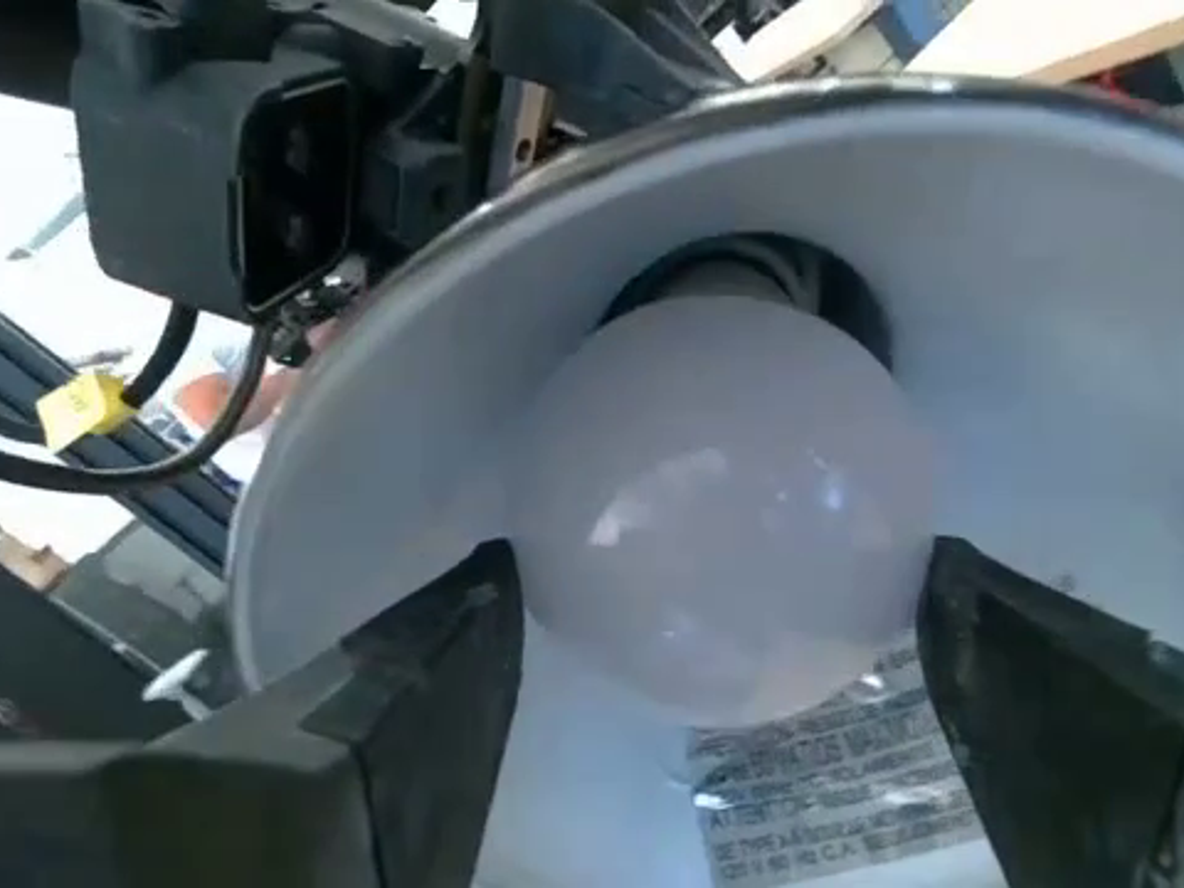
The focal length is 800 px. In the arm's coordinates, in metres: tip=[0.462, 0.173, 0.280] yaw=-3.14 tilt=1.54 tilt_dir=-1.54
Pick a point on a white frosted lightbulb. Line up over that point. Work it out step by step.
White frosted lightbulb: at (728, 534)
Spot straight below the gripper: (732, 574)
Error right in the picture ≈ 0.008 m
Error up in the picture ≈ -0.011 m (measured parallel to the ground, though from here the point appears above the landing spot)
Picture right, in the arm's axes = (cos(yaw), sin(yaw)) = (cos(-3.14), sin(-3.14)) = (-1.000, -0.002)
Picture up, in the arm's axes = (-sin(yaw), cos(yaw)) = (0.002, -1.000)
Move = error right * picture right + error up * picture up = 0.008 * (-1.000, -0.002) + (-0.011) * (0.002, -1.000) = (-0.008, 0.011) m
Target = tip + move = (0.462, 0.173) + (-0.008, 0.011) = (0.454, 0.184) m
Length of the move = sqrt((-0.008)^2 + 0.011^2) = 0.014 m
Lined up before the move (within 0.02 m)? 0.014 < 0.02, so yes
